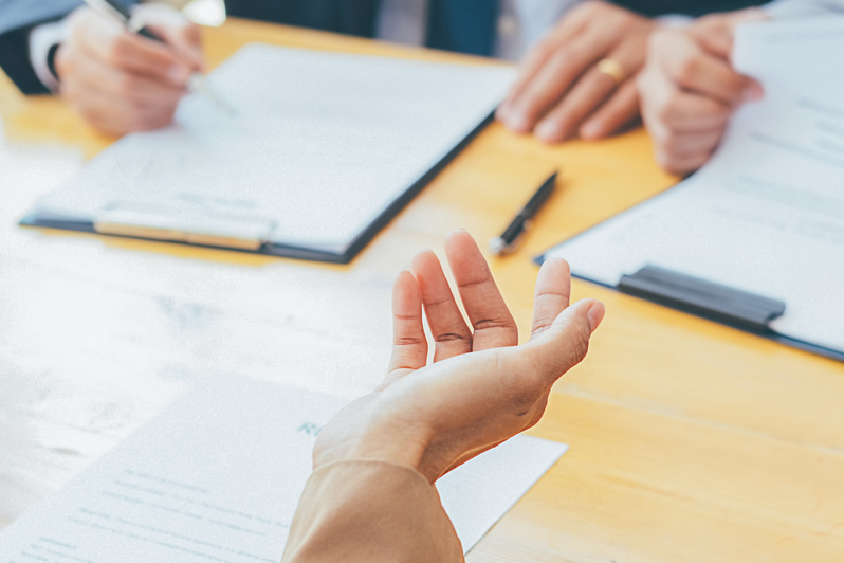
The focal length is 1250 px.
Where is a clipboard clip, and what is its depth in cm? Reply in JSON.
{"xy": [702, 297], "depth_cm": 78.3}
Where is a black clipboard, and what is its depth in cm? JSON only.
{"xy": [279, 248], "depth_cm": 84.5}
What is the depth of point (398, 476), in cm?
53.1
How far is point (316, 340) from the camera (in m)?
0.762
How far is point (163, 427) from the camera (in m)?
0.692
